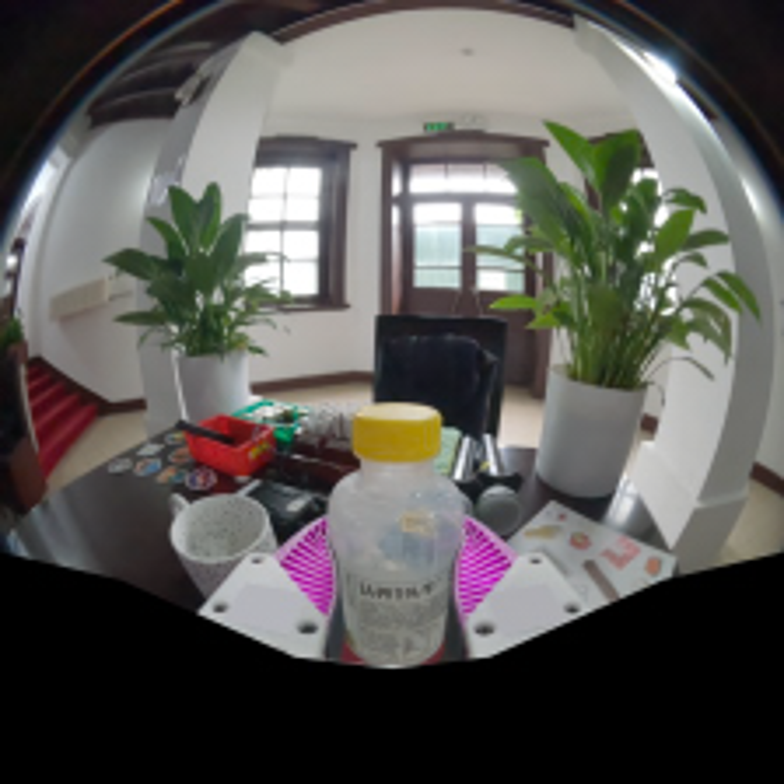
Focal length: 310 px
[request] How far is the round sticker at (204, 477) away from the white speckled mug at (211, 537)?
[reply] 19.7 centimeters
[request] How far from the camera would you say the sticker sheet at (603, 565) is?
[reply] 22.1 centimeters
